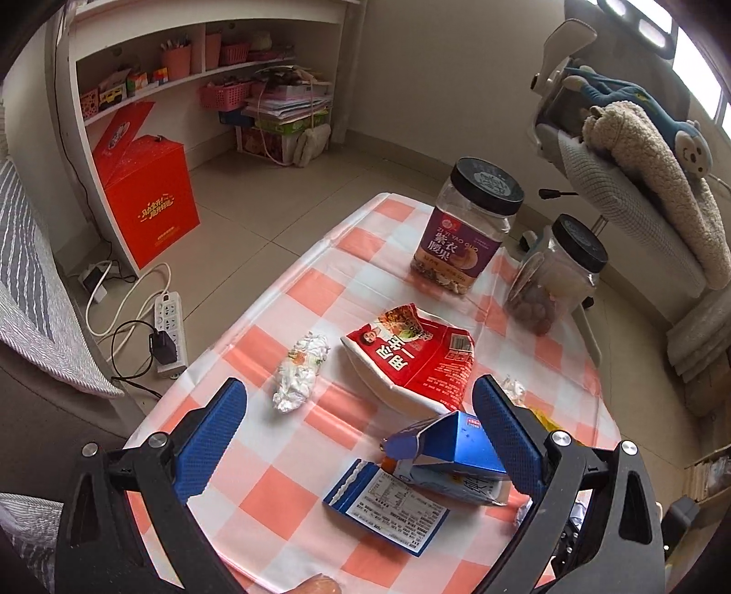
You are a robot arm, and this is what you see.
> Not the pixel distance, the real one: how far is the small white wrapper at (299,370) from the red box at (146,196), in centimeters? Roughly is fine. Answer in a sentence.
The distance from the small white wrapper at (299,370) to the red box at (146,196) is 68 cm.
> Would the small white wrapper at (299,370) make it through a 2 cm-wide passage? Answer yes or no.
no
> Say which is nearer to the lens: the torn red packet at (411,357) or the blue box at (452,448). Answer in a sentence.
For the torn red packet at (411,357) versus the blue box at (452,448), closer to the camera is the blue box.
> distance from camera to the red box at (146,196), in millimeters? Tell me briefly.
The red box at (146,196) sits 547 mm from the camera.
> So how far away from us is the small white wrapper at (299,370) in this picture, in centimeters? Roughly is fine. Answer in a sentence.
The distance between the lens and the small white wrapper at (299,370) is 26 cm.
